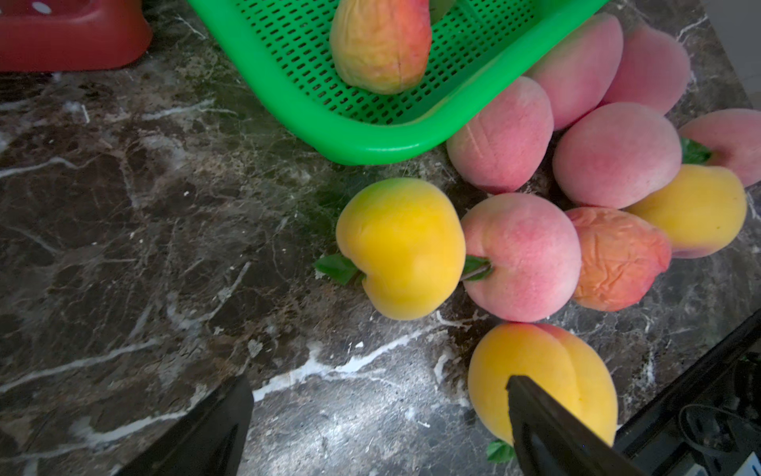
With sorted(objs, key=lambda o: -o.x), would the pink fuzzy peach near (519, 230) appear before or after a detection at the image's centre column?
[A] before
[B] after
A
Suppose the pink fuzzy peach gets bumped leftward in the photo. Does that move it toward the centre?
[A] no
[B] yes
B
